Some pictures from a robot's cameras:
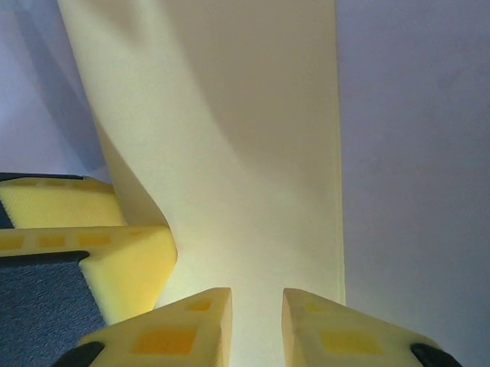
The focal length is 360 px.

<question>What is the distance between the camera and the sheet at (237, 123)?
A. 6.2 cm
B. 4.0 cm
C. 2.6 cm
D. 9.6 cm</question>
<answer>D</answer>
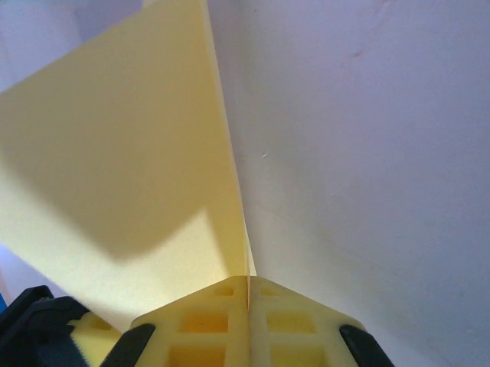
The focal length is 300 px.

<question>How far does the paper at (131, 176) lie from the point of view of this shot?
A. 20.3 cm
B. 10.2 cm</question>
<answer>B</answer>
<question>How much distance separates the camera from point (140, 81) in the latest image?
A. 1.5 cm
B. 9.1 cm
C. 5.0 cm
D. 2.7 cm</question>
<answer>B</answer>
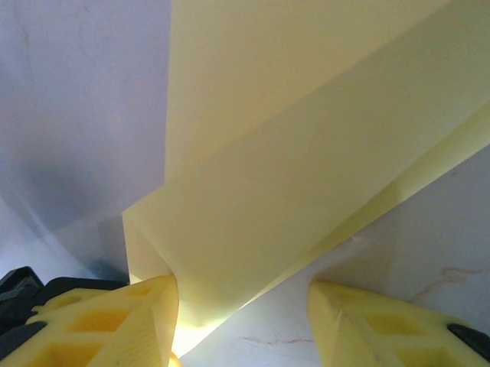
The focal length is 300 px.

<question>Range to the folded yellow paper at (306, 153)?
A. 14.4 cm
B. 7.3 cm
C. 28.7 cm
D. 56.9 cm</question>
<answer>B</answer>
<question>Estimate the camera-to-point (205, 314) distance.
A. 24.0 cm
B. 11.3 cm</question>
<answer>B</answer>
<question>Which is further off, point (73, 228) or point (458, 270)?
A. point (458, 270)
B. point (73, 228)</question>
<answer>B</answer>
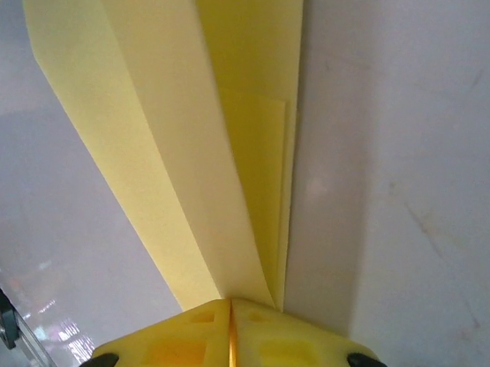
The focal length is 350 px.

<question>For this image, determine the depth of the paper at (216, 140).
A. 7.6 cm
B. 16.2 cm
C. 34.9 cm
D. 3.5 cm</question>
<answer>A</answer>
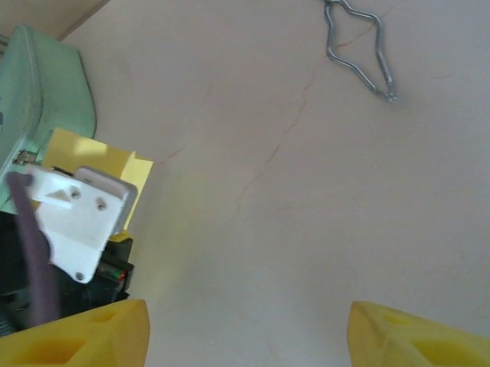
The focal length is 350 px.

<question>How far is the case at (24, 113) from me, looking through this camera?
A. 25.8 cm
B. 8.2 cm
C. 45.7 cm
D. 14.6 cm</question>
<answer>C</answer>
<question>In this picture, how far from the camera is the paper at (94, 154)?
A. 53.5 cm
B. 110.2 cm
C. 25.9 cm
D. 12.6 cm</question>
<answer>C</answer>
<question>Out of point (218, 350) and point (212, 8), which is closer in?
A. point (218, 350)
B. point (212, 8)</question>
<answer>A</answer>
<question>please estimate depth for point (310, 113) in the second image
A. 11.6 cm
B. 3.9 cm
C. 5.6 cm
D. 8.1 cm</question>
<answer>D</answer>
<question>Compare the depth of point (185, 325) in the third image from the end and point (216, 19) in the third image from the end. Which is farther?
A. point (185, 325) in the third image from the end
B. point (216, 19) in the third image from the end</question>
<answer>A</answer>
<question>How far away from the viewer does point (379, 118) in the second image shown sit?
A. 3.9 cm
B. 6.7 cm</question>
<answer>B</answer>
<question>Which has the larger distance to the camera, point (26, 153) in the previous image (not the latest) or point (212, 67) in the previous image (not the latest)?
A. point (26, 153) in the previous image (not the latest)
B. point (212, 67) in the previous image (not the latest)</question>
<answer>A</answer>
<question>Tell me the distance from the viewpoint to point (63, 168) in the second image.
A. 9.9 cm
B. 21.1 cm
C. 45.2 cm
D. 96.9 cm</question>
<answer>A</answer>
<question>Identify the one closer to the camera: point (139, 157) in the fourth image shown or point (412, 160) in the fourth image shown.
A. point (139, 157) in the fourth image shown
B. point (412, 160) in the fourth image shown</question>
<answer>B</answer>
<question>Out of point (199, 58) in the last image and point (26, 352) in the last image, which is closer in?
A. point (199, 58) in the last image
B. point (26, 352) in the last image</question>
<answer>B</answer>
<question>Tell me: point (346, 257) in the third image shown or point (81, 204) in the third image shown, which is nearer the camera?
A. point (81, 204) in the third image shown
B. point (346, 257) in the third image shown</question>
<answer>B</answer>
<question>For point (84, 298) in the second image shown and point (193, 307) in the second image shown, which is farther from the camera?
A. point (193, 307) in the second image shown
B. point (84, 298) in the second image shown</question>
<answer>B</answer>
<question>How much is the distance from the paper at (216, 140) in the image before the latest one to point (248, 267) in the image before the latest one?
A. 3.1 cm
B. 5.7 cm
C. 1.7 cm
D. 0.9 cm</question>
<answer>A</answer>
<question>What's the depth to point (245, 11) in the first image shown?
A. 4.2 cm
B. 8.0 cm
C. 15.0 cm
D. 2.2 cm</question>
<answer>B</answer>
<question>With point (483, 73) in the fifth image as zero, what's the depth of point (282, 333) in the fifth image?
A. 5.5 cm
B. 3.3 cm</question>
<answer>A</answer>
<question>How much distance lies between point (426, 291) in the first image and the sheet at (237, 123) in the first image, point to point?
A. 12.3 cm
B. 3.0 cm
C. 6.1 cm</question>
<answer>C</answer>
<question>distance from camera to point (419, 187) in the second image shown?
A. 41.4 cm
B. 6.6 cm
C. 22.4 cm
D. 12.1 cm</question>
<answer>B</answer>
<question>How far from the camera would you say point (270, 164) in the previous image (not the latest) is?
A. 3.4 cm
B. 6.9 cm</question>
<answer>B</answer>
